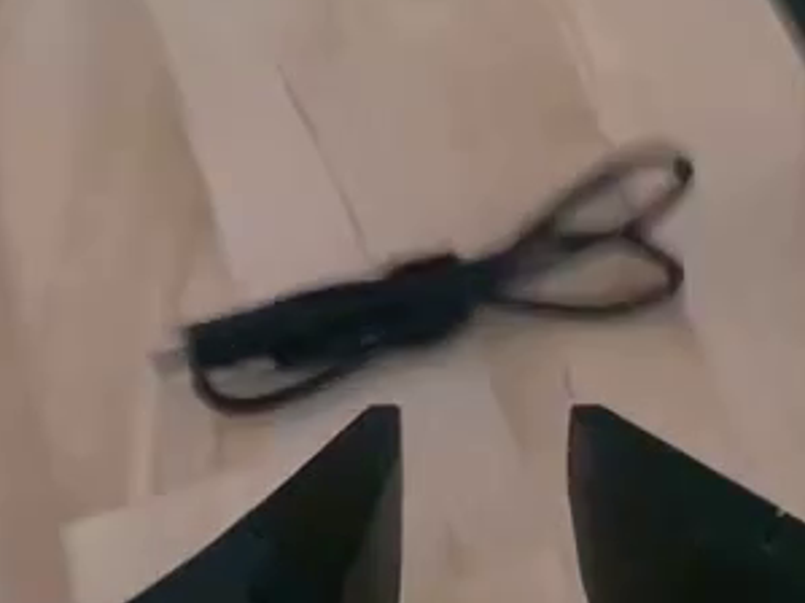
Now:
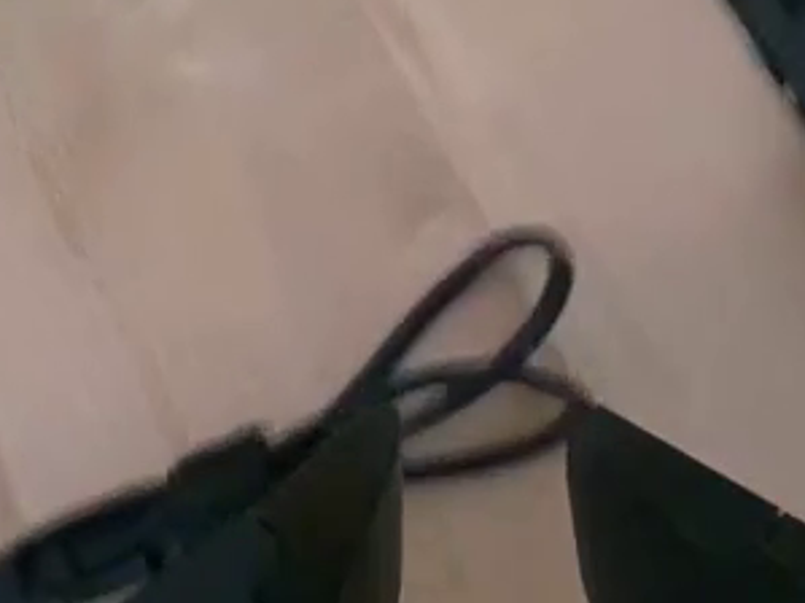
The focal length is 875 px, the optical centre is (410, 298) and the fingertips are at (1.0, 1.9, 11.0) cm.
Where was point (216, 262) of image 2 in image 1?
[414, 141]
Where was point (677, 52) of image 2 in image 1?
[759, 59]
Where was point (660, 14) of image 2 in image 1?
[749, 32]
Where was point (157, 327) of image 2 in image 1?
[361, 180]
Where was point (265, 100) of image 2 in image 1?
[459, 41]
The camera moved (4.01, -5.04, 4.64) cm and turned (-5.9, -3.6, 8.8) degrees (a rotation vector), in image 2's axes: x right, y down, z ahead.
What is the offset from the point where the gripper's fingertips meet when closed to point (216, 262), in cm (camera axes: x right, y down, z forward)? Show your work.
Match in image 1: (414, 141)
Lens distortion: small
With the camera's turn undone = (414, 141) rotated by (5.9, 3.6, -8.8) degrees = (438, 43)
Disparity in x = 438 - 216 = 222 px
Pixels from centre = 438 - 410 = 28 px
Depth = (focal length × move right - pixels from centre × move ahead) / disparity = (875 × 4.01 - 28 × 4.64) / 222 = (3508.75 - 129.92) / 222 = 3378.83 / 222 = 15.2 cm
Right of the camera = (x - centre x) × depth / focal length = (216 - 410) × 15.2 / 875 = -3.4 cm
Down from the camera = (y - centre y) × depth / focal length = (262 - 298) × 15.2 / 875 = -0.6 cm
Offset = (right, down, depth) - fingertips = (-3.4, -0.6, 15.2) - (1.0, 1.9, 11.0) = (-4.4, -2.5, 4.2) cm
Would the fingertips close on that exact spot? no
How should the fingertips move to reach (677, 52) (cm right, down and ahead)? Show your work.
Match in image 1: (759, 59)
Lens distortion: small
With the camera's turn undone = (759, 59) rotated by (5.9, 3.6, -8.8) degrees = (788, -108)
Disparity in y = -108 - 52 = -160 px
Pixels from centre = -108 - 298 = -406 px
Depth = (focal length × move down - pixels from centre × move ahead) / disparity = (875 × (-5.04) - (-406) × 4.64) / (-160) = (-4410 - (-1883.84)) / (-160) = -2526.16 / (-160) = 15.8 cm
Right of the camera = (x - centre x) × depth / focal length = (677 - 410) × 15.8 / 875 = 4.8 cm
Down from the camera = (y - centre y) × depth / focal length = (52 - 298) × 15.8 / 875 = -4.4 cm
Offset = (right, down, depth) - fingertips = (4.8, -4.4, 15.8) - (1.0, 1.9, 11.0) = (3.8, -6.3, 4.8) cm
Would the fingertips close on that exact spot? no
